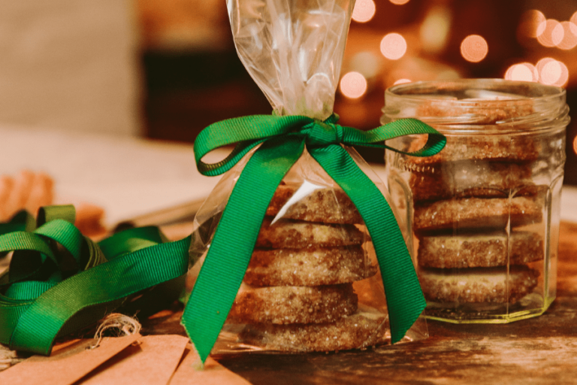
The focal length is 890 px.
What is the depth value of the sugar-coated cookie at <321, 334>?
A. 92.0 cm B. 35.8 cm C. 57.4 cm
B.
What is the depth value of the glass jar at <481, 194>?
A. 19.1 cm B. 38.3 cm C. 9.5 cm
B.
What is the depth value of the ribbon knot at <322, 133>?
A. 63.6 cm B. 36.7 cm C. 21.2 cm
B.
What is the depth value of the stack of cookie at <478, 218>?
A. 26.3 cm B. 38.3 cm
B.
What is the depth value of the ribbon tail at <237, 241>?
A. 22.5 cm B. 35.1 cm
B.
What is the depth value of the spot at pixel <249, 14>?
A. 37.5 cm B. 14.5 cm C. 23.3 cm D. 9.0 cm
A.
